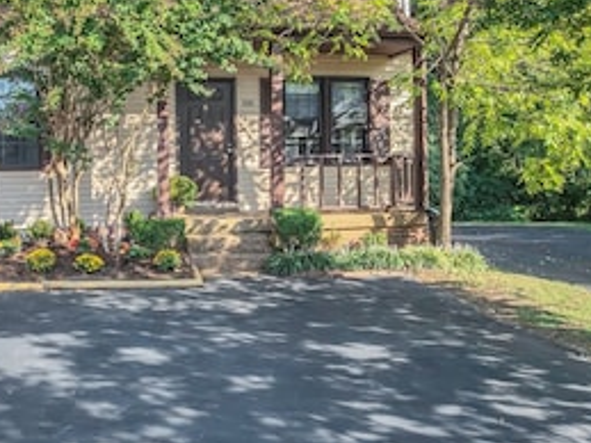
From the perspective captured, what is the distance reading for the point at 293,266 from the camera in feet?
35.5

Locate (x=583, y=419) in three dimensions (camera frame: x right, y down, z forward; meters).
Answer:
(1.89, 1.29, 5.14)

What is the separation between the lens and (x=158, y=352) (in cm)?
641

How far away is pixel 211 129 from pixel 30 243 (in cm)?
364

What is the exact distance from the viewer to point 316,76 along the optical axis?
1328 centimetres

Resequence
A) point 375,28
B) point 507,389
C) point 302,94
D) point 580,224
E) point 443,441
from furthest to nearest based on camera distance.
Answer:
point 580,224, point 302,94, point 375,28, point 507,389, point 443,441

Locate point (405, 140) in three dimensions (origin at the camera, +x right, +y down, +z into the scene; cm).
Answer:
(202, -154, 1386)

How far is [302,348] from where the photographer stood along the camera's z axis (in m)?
6.73

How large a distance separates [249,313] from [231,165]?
5.33 meters

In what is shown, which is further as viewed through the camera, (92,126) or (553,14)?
(92,126)

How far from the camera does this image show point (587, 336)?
24.7ft

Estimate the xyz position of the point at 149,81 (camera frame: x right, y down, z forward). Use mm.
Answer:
(-2123, -2040, 10461)

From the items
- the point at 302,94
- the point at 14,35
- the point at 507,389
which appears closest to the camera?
the point at 507,389

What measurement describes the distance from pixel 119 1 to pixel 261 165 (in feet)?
15.8

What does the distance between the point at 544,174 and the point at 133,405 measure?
10465 mm

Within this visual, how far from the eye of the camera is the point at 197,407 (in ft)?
16.7

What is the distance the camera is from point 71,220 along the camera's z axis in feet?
34.7

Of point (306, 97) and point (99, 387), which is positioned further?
point (306, 97)

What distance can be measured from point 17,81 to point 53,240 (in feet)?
8.23

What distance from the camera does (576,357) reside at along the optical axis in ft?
22.2

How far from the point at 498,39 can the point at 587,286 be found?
397cm

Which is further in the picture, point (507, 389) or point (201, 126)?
point (201, 126)

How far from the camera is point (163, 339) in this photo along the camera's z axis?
22.5 ft
